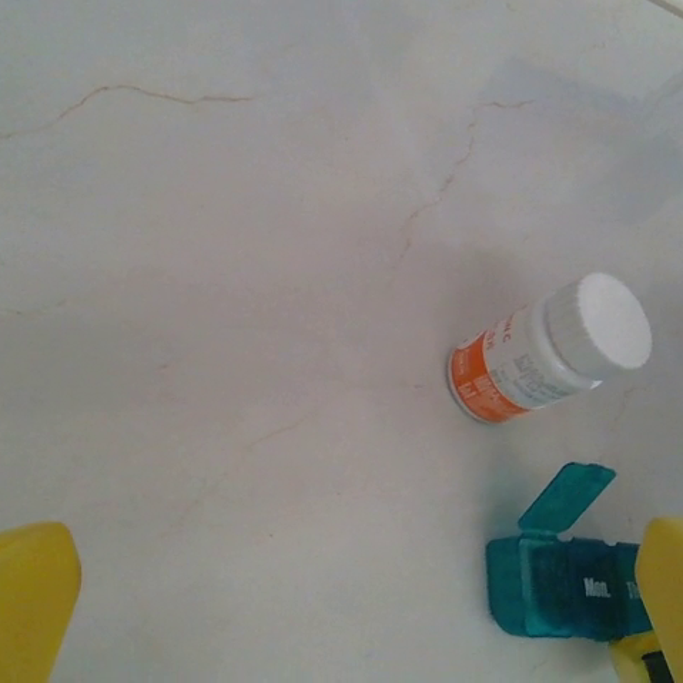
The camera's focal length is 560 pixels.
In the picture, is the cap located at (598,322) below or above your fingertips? Above
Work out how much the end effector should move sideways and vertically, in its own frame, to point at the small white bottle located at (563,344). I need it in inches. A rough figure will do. 3 in to the right, 1 in down
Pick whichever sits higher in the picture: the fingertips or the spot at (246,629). The fingertips
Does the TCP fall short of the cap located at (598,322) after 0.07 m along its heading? Yes
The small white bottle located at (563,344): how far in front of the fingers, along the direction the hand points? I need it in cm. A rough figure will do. About 12 cm
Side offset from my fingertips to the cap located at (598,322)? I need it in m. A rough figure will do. 0.09 m to the right
